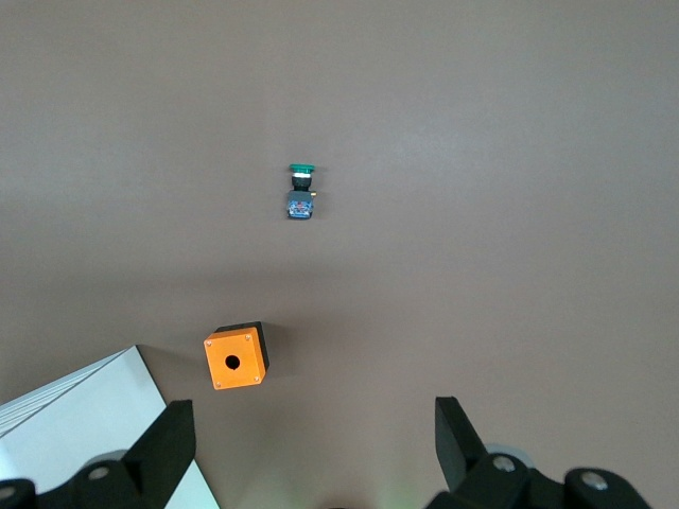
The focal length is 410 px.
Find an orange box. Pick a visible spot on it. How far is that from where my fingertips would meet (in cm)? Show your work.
Where the fingertips would meet: at (314, 405), depth ≈ 16.4 cm
Orange box: at (237, 347), depth ≈ 59.7 cm
Ahead = object depth − fingertip depth = 59.7 − 16.4 = 43.3 cm
Right of the fingertips ≈ -14.2 cm
Down from the fingertips ≈ 7.3 cm
Distance = √(ahead² + right² + down²) = √(43.3² + (-14.2)² + 7.3²) = 46.1 cm
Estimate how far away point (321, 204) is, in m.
0.624
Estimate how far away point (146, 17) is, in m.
0.593
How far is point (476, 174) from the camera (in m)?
0.609
